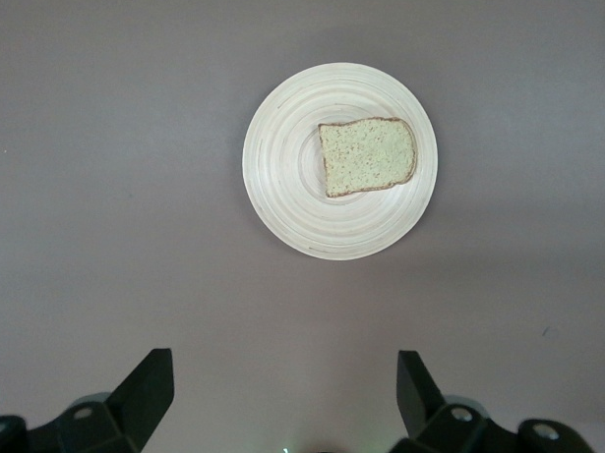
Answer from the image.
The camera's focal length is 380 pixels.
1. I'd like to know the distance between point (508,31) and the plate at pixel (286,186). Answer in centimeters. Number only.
41.6
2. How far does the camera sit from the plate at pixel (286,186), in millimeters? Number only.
627
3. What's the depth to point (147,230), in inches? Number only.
26.5
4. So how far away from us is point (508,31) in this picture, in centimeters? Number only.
57.7
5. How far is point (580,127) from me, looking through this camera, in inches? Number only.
23.1
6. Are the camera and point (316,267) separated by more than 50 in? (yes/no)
no
